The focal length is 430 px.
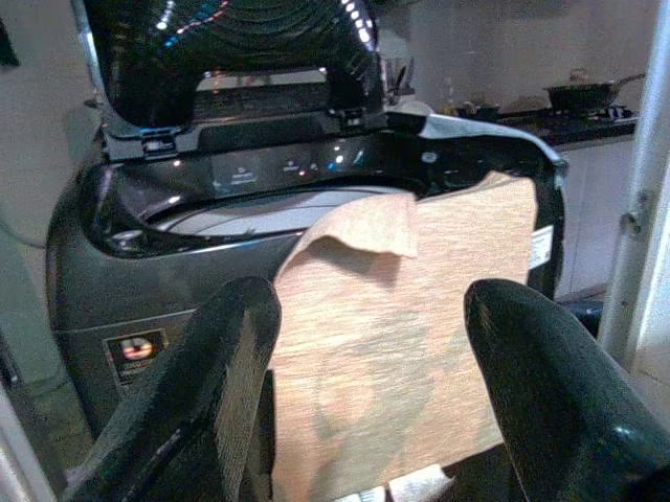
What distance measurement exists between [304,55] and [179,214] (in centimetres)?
26.0

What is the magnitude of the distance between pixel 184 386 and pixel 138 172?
50.2 cm

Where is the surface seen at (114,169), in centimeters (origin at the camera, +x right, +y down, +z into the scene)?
(-25.2, -9.0, 47.9)

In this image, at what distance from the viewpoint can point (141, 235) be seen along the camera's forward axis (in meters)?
0.335

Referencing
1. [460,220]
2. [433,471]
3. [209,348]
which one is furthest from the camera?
[433,471]

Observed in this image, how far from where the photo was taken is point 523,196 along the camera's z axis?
442mm

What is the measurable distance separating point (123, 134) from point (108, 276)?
259mm

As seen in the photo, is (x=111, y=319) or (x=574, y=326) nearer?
(x=574, y=326)

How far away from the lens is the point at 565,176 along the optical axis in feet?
1.541

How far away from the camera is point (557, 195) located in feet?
1.546

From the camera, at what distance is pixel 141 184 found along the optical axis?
0.499 meters

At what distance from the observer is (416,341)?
0.424 meters

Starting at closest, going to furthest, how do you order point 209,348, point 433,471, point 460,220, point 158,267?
1. point 209,348
2. point 158,267
3. point 460,220
4. point 433,471

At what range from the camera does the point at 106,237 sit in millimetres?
325

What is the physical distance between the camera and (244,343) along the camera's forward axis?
0.247ft

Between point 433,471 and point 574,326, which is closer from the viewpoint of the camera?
point 574,326

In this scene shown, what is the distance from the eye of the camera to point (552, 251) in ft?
1.616

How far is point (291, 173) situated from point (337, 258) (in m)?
0.293

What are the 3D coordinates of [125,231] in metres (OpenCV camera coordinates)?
(-0.170, -0.015, 0.339)

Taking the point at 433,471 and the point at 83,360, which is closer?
the point at 83,360

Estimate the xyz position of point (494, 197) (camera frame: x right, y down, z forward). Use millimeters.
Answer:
(155, -53, 424)

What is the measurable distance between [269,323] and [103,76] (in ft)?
1.661

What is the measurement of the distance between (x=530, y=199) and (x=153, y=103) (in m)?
0.441
